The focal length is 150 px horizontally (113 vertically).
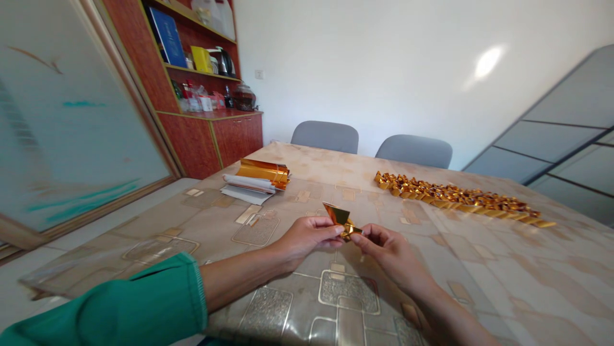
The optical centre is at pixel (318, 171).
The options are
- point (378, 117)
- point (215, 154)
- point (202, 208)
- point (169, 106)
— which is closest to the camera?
point (202, 208)

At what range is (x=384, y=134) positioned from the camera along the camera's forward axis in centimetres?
150.3

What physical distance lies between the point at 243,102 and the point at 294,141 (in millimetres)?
1118

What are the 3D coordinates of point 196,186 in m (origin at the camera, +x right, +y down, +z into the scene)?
(-0.330, 0.054, 0.409)

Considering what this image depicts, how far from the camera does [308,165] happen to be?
0.62 meters

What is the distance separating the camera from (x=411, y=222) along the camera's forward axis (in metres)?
0.39

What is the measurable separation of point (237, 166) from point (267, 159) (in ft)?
0.43

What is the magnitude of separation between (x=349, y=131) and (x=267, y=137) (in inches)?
50.95

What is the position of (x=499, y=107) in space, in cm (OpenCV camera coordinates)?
(181.0, -84.6, 151.4)

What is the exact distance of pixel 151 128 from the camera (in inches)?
42.94

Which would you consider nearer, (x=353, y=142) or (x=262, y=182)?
(x=262, y=182)

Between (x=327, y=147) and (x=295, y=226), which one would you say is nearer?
(x=295, y=226)

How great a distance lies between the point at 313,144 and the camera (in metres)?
0.86

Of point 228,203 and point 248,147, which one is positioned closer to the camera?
point 228,203

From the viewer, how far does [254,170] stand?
18.31 inches

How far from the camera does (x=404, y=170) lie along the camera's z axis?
2.346 feet

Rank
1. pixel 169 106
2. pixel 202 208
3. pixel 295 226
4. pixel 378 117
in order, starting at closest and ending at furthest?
pixel 295 226 < pixel 202 208 < pixel 169 106 < pixel 378 117

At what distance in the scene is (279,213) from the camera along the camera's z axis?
35.3 centimetres

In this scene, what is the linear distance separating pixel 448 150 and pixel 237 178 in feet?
3.41

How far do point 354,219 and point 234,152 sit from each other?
1.46 metres

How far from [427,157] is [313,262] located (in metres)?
0.89

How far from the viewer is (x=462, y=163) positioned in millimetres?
1699

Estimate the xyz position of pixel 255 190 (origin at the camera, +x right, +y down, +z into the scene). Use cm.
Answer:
(-16.2, 6.5, 38.4)
